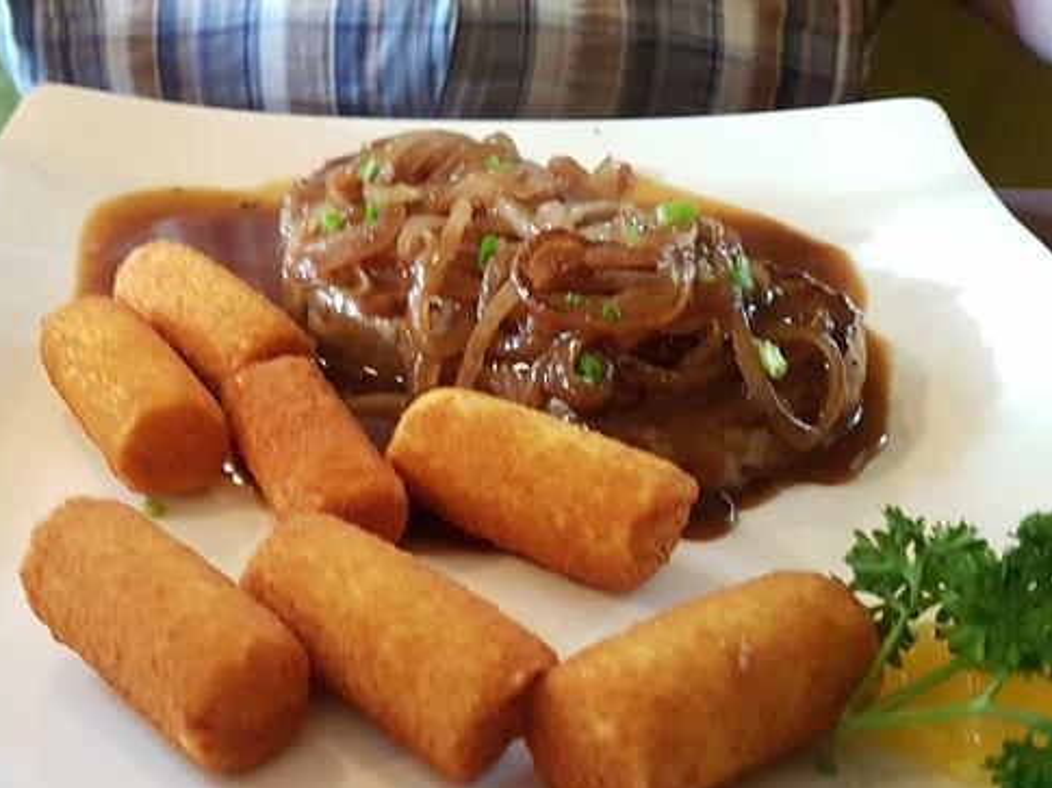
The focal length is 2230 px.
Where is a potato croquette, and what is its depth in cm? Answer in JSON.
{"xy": [697, 700], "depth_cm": 38.3}
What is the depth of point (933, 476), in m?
0.483
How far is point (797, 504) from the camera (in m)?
0.481
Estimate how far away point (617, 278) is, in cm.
50.2
